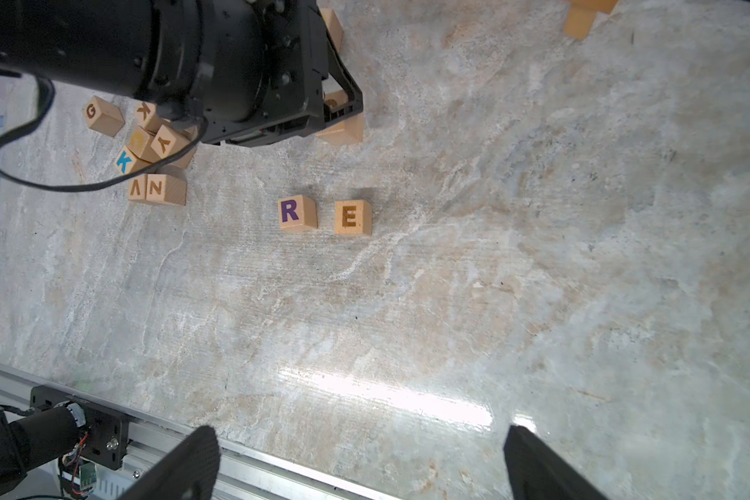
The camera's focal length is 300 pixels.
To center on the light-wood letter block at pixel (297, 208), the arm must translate left.
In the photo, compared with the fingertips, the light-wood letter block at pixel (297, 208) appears higher.
